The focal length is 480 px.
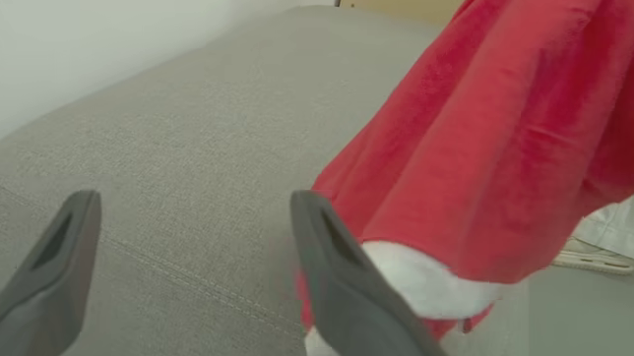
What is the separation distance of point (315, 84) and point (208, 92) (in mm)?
147

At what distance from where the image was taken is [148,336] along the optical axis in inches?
14.74

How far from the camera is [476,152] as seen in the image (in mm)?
191

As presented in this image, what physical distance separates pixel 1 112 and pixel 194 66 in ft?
0.878

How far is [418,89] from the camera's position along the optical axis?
9.36 inches

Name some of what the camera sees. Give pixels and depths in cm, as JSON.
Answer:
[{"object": "seat", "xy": [186, 130], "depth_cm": 48.7}, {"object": "hanging garment", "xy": [520, 122], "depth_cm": 20.4}]

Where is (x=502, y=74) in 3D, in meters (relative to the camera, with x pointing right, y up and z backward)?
(0.070, 0.040, -0.201)

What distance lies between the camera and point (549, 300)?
38.69 inches

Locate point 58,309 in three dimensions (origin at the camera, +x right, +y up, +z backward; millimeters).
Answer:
(-42, -22, -75)

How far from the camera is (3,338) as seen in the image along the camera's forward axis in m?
0.063

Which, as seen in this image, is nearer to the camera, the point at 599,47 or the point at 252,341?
the point at 599,47

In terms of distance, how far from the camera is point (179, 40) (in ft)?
2.872

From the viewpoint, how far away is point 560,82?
0.678 ft

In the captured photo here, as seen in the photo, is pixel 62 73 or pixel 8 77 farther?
pixel 62 73

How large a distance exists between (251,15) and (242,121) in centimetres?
69.1

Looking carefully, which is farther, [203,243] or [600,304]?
[600,304]

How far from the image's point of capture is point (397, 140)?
235 millimetres

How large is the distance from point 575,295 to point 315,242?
3.438 feet
